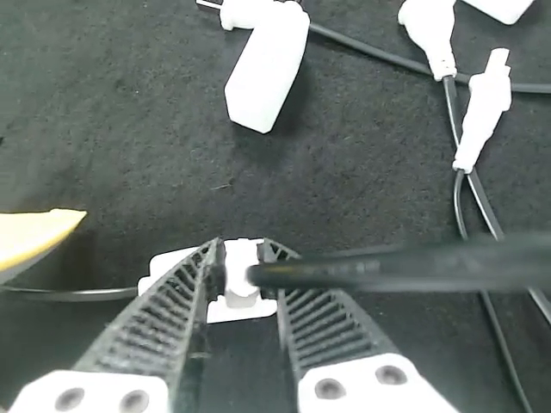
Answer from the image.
far object the spot at pixel (301, 394) vs the spot at pixel (409, 212) = spot at pixel (409, 212)
distance from the spot at pixel (320, 148) to the spot at pixel (408, 34) (cm) = 7
the spot at pixel (408, 34) camera distance (cm) = 19
